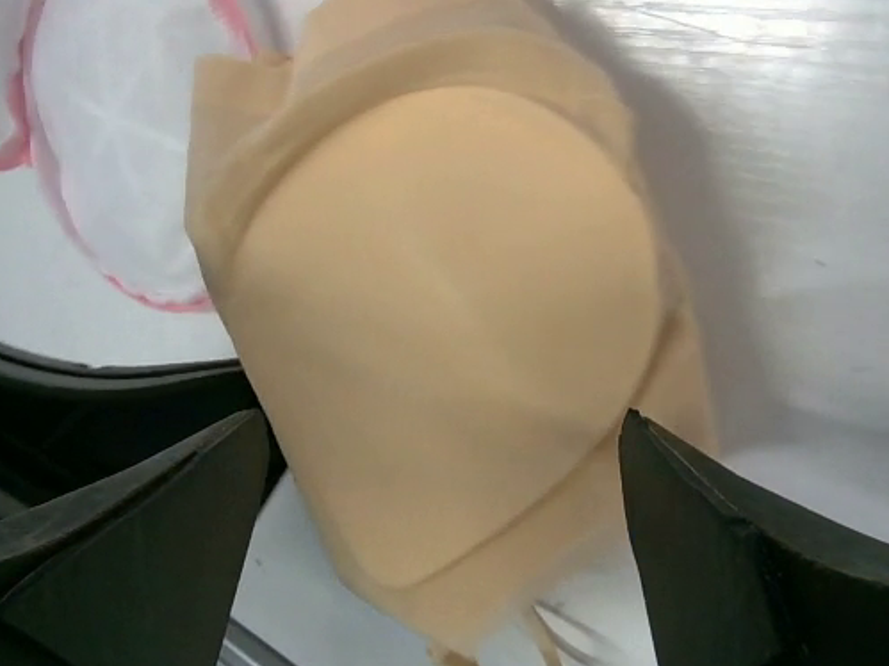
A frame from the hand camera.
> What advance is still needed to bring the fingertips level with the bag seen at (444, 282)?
~4.3 cm
